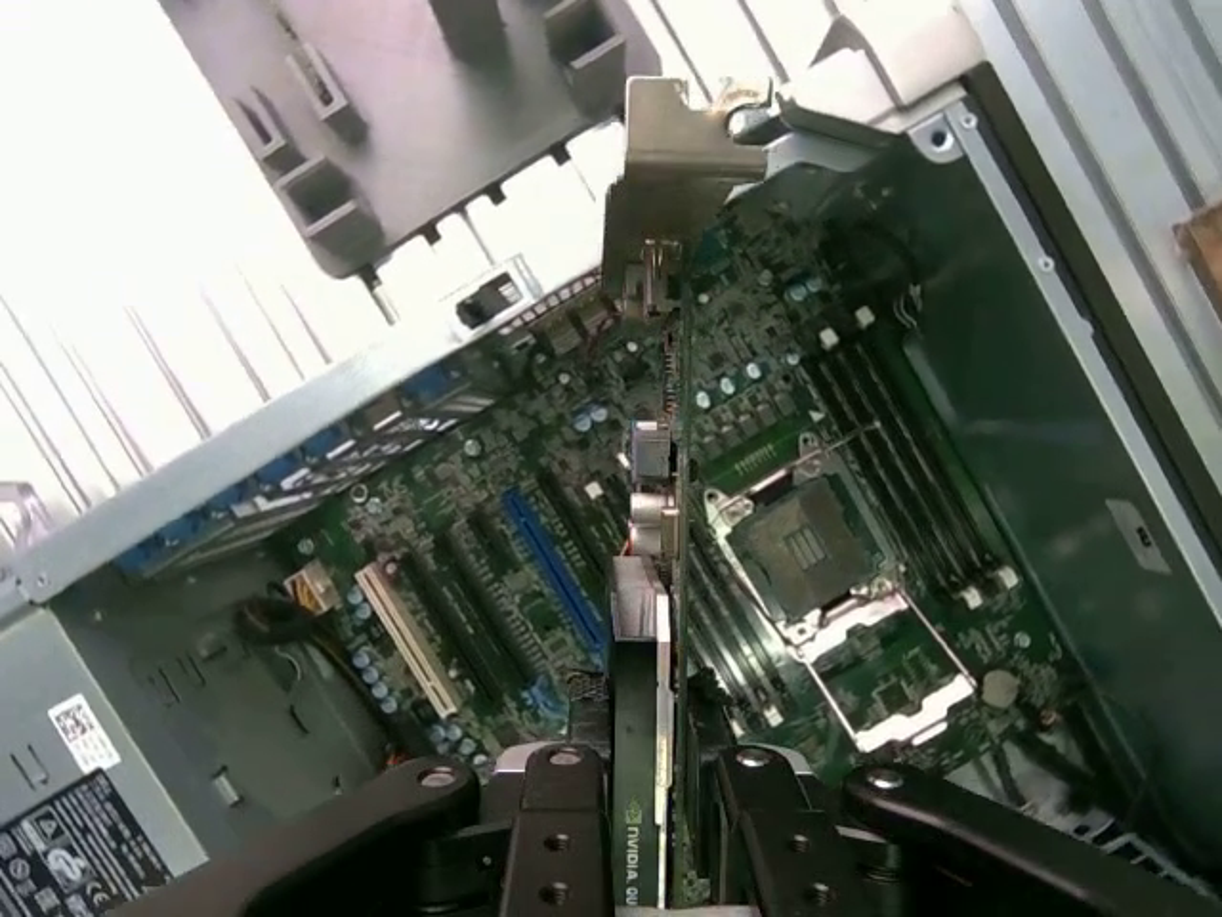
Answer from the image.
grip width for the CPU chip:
6 centimeters.
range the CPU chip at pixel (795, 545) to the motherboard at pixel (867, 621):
5 centimeters.
